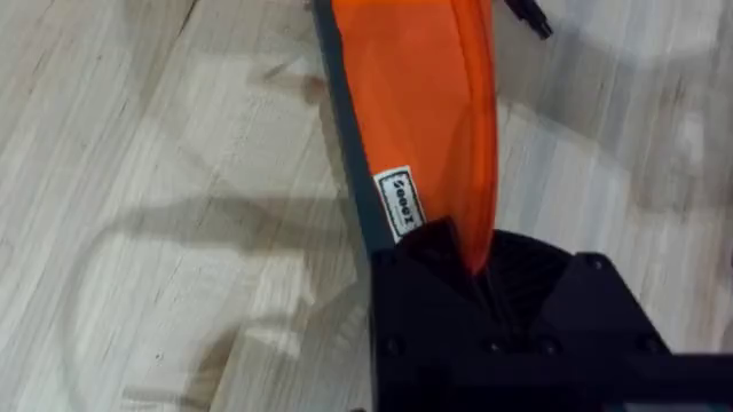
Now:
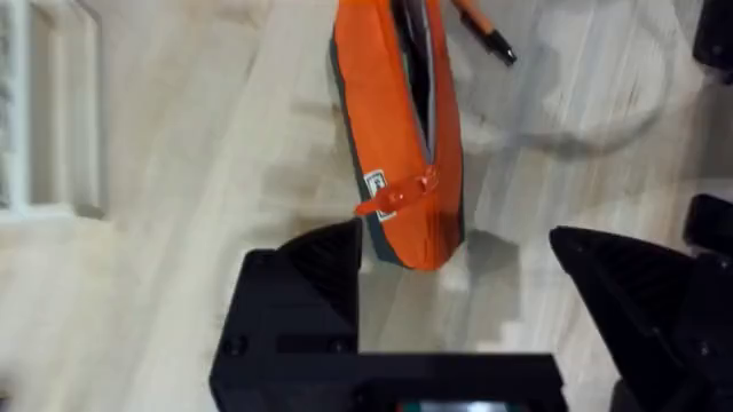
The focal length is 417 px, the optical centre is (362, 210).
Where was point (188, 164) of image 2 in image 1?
[84, 157]
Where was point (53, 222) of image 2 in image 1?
out of view
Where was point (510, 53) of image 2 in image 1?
[544, 25]
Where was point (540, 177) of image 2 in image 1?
[580, 187]
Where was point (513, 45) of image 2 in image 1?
[547, 13]
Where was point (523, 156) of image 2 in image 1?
[561, 159]
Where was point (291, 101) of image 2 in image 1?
[251, 68]
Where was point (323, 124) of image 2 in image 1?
[298, 104]
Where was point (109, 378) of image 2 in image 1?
out of view
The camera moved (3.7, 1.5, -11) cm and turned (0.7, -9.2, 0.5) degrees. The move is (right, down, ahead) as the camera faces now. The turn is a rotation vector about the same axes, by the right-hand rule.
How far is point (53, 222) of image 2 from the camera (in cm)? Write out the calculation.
Same point in image 1: out of view, so can't triangulate
Estimated depth ~ 35.5 cm
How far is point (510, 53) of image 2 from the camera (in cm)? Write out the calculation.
Same point in image 1: (544, 25)
Lens distortion: small
Corrected for the turn = (544, 25) rotated by (-0.7, 9.2, -0.5) degrees = (627, 13)
Parallax in x = 627 - 510 = 117 px
Pixels from centre = 627 - 362 = 265 px
Depth = (focal length * move right - pixels from centre * move ahead) / parallax = (417 * 3.7 - 265 * (-11)) / 117 = (1542.9 - (-2915)) / 117 = 4457.9 / 117 = 38.1 cm
